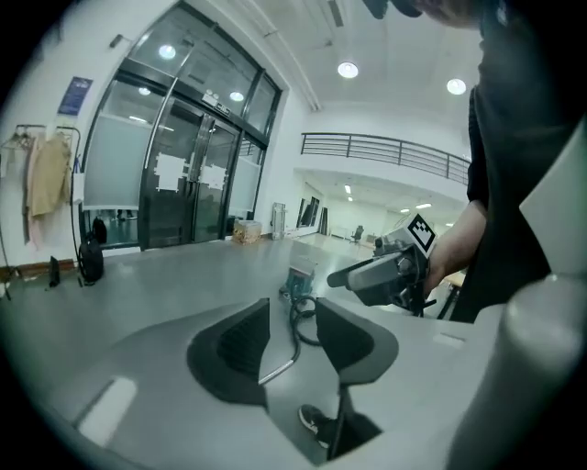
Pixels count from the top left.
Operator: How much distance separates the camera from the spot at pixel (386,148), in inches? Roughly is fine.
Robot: Maybe 125 in.
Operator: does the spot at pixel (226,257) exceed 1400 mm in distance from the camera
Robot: yes
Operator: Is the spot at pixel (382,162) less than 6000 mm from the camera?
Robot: yes
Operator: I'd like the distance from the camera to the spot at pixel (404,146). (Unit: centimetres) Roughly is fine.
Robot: Maybe 292 cm.
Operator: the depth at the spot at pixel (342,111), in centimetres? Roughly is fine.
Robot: 364 cm or so.
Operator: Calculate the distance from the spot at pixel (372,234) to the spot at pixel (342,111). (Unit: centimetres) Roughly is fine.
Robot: 642 cm
